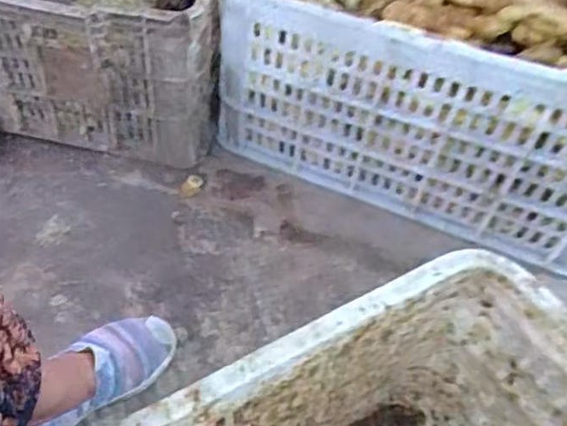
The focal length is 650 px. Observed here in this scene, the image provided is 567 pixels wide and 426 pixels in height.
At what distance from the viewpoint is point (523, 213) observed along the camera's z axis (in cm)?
84.6

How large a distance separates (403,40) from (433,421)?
38.5 centimetres

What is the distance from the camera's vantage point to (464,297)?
0.568 meters

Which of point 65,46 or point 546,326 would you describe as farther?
point 65,46

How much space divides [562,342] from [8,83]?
714 millimetres

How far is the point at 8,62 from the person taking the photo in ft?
2.657

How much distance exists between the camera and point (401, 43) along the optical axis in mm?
707

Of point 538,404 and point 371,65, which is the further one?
point 371,65

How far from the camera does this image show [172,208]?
34.76 inches

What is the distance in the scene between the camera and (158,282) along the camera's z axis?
0.813 meters

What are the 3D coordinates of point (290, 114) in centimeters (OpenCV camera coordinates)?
(0.5, -13.0, 86.2)

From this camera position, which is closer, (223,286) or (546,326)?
(546,326)

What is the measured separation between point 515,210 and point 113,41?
0.515 metres

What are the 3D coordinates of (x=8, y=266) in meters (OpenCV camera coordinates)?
(-0.360, 0.071, 0.806)

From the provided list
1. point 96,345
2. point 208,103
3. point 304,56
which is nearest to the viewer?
point 96,345

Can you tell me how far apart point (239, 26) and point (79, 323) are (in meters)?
0.413

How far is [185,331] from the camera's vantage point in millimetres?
777

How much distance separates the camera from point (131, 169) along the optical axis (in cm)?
92.2

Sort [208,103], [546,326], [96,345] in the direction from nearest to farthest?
[546,326] < [96,345] < [208,103]

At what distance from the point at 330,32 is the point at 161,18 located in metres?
0.193

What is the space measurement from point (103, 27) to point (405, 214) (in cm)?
46.5

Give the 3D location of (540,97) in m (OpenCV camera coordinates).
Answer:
(0.248, -0.118, 0.716)

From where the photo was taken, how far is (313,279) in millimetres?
843
